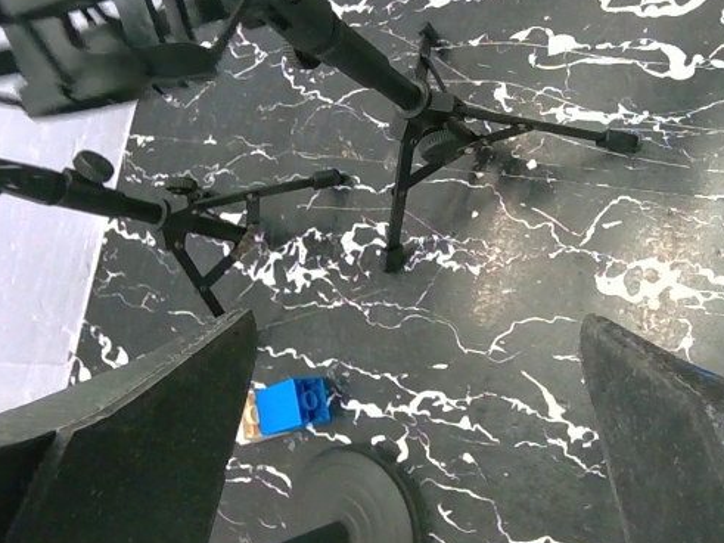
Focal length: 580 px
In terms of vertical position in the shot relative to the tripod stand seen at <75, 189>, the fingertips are further down.
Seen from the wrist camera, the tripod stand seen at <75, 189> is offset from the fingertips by 0.203 metres to the left.
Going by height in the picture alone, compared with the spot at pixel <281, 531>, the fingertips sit higher.
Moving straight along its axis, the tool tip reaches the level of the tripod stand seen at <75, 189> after 0.163 metres.
